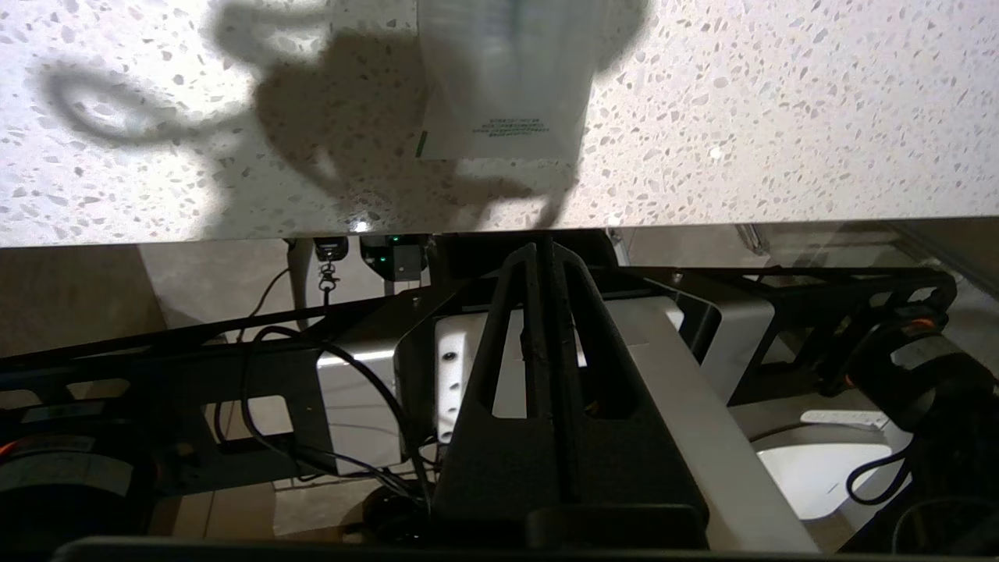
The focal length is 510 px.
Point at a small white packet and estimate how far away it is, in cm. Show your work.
Position in the image: (508, 49)
Edges: (428, 79), (591, 80)
Size in the image = √((591 − 428)² + (80 − 79)²) = 163 px
True size ≈ 6.1 cm
Distance = focal length × true size / size in the image = 510 × 6.1 / 163 = 19.1 cm
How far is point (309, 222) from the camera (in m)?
0.205
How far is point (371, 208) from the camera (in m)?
0.207
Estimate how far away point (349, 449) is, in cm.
40.4
